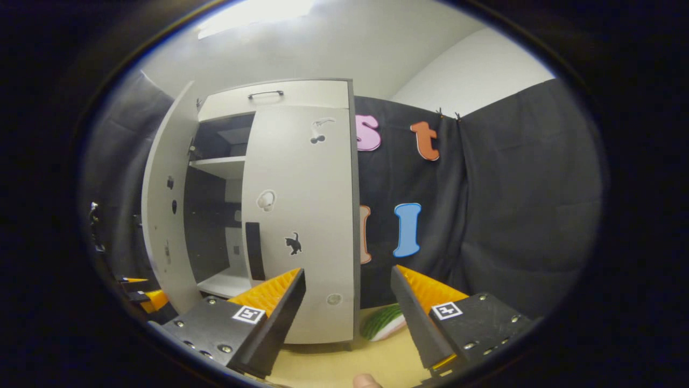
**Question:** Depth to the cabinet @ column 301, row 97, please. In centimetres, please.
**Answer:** Its depth is about 41.2 centimetres.

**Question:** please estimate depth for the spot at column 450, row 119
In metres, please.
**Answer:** Roughly 0.884 metres.

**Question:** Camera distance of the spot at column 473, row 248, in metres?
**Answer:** It's 0.774 metres away.

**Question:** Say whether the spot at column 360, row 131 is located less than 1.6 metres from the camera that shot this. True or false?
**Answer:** true

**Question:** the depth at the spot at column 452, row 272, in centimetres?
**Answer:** The depth is 88.1 centimetres.

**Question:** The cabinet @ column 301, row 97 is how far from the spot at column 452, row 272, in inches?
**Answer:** 52.2 inches

